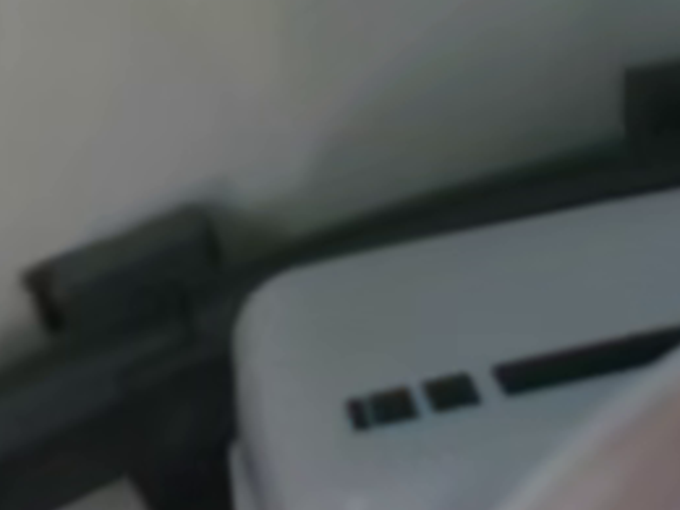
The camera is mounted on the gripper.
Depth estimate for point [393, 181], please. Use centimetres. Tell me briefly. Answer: Maybe 21.9 cm.
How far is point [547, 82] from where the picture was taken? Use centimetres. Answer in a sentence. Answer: Point [547, 82] sits about 21.8 cm away.
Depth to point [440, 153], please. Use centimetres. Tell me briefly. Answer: Roughly 21.9 cm.
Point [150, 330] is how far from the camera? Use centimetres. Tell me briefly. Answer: About 21.6 cm from the camera.
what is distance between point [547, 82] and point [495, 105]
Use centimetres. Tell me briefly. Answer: roughly 0.7 cm
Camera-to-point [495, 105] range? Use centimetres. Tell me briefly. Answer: About 21.8 cm from the camera.
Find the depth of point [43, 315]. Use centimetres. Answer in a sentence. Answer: Point [43, 315] sits about 21.9 cm away.
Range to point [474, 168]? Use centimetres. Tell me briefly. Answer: Depth: 22.2 cm.
